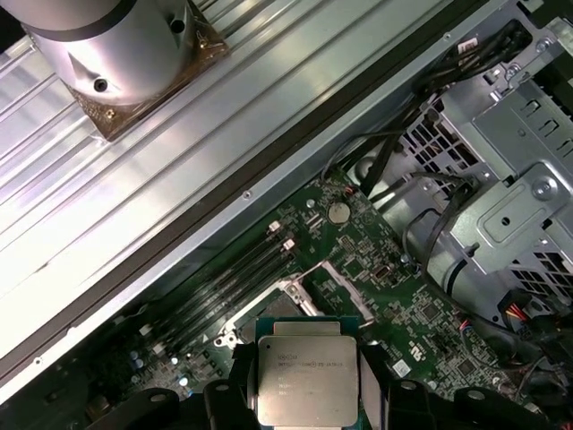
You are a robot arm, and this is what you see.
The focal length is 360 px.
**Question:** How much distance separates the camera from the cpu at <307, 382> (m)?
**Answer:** 0.145m

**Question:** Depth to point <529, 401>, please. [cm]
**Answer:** 31.3cm

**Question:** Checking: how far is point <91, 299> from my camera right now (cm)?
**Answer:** 18.1cm

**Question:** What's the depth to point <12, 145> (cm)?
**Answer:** 37.1cm

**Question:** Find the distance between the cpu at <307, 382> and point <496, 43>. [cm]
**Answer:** 23.2cm

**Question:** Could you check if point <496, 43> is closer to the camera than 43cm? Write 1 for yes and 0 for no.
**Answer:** 1

